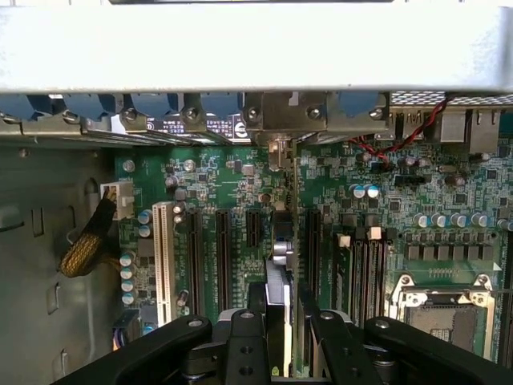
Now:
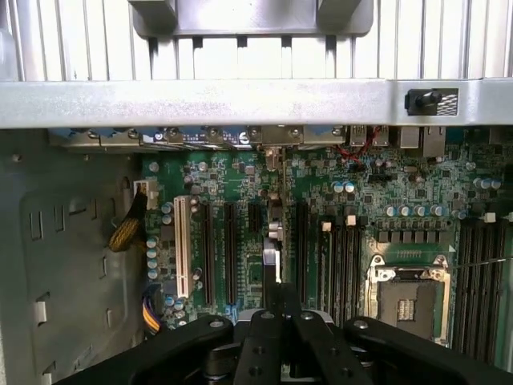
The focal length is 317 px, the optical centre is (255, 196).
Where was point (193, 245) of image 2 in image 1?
[178, 262]
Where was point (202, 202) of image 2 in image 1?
[188, 210]
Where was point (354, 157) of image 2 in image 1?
[379, 154]
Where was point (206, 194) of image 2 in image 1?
[194, 200]
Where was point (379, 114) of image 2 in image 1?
[481, 70]
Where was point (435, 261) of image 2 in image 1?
[476, 282]
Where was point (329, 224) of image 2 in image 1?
[347, 237]
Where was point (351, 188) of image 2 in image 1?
[375, 192]
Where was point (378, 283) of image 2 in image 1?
[406, 309]
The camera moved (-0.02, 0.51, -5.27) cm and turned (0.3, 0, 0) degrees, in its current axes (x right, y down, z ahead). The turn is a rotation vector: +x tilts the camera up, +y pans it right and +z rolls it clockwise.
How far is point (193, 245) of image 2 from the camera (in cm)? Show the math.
Same point in image 1: (178, 262)
Lens distortion: small
With the camera's turn undone = (178, 262) rotated by (-0.3, 0, 0) degrees = (178, 264)
Shift in y = 264 - 245 = 19 px
Pixels from centre = 264 - 196 = 68 px
Depth = (focal length * move down - pixels from centre * move ahead) / shift = (317 * 0.51 - 68 * (-5.27)) / 19 = (161.67 - (-358.36)) / 19 = 520.03 / 19 = 27.4 cm
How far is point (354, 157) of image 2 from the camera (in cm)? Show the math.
Same point in image 1: (379, 154)
Lens distortion: small
With the camera's turn undone = (379, 154) rotated by (-0.3, 0, 0) degrees = (379, 156)
Shift in x = 379 - 354 = 25 px
Pixels from centre = 379 - 255 = 124 px
Depth = (focal length * move right - pixels from centre * move ahead) / shift = (317 * (-0.02) - 124 * (-5.27)) / 25 = (-6.34 - (-653.48)) / 25 = 647.14 / 25 = 25.9 cm
